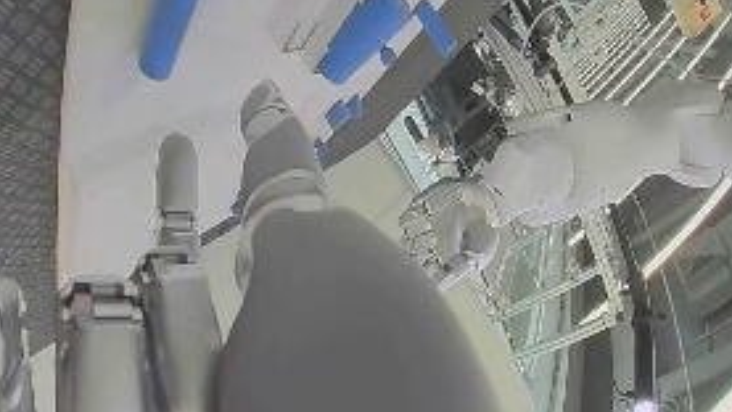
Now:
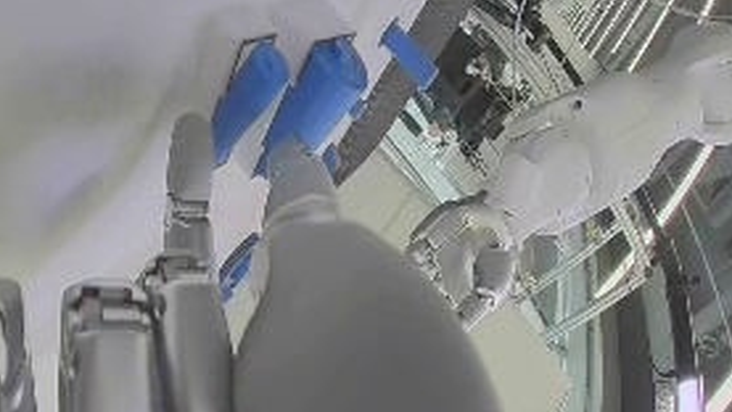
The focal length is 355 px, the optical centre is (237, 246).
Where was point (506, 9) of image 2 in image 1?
[517, 34]
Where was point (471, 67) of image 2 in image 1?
[477, 86]
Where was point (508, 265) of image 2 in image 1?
[493, 238]
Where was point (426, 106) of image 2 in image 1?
[429, 116]
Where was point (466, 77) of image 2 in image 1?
[471, 96]
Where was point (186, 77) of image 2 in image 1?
out of view
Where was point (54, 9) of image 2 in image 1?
out of view
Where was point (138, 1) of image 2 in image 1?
out of view
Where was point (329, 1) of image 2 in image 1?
out of view
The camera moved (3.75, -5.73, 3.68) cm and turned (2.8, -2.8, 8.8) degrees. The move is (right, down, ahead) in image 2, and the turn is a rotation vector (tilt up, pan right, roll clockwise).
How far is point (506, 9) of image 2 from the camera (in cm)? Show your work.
Same point in image 1: (517, 34)
Lens distortion: too large to triangulate
Depth by eye: about 57.4 cm
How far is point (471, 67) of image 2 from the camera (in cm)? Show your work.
Same point in image 1: (477, 86)
Lens distortion: too large to triangulate
Depth by eye: about 141.6 cm
